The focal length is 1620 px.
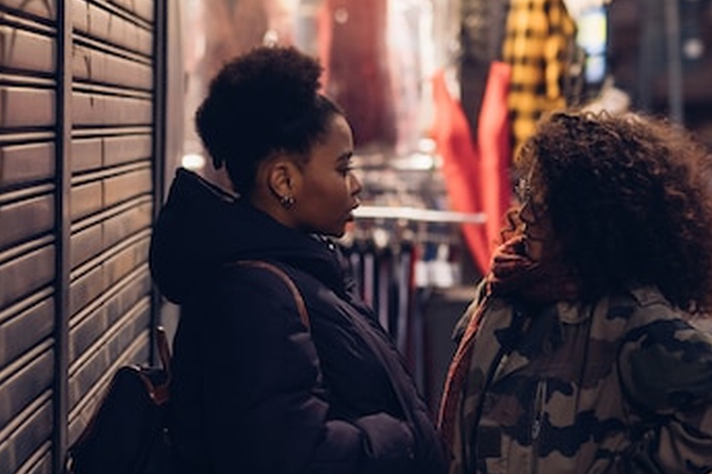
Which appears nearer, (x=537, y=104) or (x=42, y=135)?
(x=42, y=135)

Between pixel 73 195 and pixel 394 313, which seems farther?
pixel 394 313

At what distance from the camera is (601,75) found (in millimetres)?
14201

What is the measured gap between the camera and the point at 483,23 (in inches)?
361

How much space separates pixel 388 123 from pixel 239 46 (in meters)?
0.96

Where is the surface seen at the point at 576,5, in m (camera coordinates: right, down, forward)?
(1.64, -1.73, 12.10)

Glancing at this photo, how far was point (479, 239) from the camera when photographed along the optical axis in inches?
307

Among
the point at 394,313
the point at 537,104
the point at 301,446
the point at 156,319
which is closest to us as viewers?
the point at 301,446

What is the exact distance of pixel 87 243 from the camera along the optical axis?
369cm

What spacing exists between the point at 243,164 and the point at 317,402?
0.51 m

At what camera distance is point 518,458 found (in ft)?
10.4

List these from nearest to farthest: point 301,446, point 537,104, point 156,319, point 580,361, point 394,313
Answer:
point 301,446 → point 580,361 → point 156,319 → point 394,313 → point 537,104

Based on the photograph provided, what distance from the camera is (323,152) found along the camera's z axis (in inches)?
117

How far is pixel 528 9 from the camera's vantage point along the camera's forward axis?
892cm

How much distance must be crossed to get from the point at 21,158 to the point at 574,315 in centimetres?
111

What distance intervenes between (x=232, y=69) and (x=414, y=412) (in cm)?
72

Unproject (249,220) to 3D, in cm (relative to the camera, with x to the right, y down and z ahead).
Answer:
(-19, -3, 286)

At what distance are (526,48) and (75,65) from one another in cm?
564

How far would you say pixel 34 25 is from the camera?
302cm

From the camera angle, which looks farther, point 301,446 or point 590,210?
point 590,210

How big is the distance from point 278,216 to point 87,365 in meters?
0.94

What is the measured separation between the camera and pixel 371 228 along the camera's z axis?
776cm

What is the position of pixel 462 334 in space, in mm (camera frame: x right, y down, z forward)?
(242, 221, 3678)
